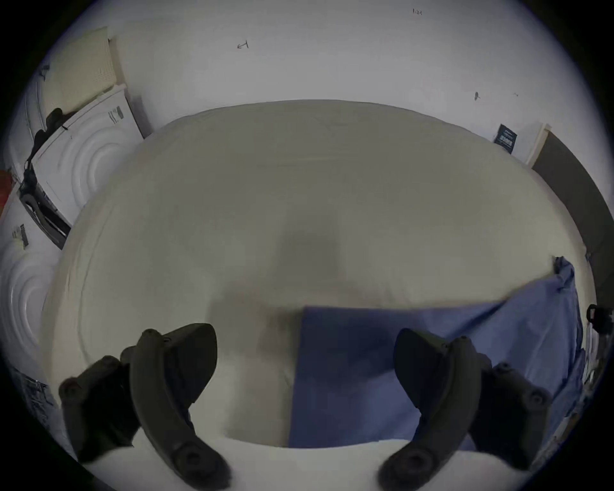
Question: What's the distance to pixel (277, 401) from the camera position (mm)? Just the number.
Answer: 91

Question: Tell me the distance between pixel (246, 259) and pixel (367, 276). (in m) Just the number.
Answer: 0.104

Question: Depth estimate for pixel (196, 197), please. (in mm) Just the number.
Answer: 209

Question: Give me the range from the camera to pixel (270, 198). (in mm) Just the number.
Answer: 197

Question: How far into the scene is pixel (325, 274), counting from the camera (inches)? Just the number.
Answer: 5.6

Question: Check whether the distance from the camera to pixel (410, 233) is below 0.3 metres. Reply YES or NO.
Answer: YES

